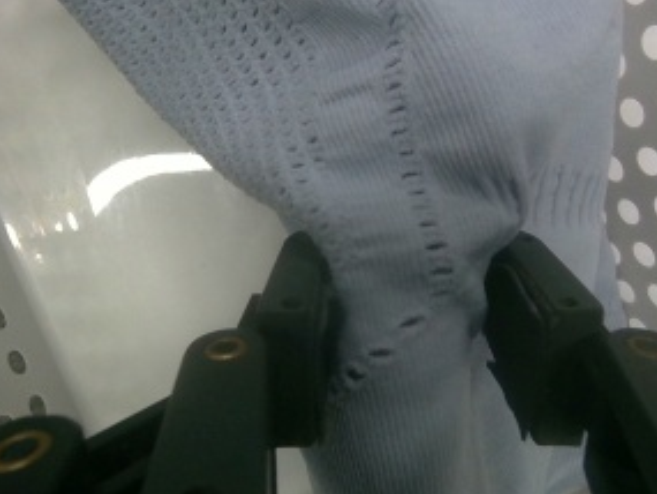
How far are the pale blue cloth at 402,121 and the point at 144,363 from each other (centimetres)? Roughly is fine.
about 14 cm
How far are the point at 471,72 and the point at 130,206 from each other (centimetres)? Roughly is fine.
about 14 cm
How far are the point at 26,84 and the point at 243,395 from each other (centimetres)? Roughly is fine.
about 16 cm
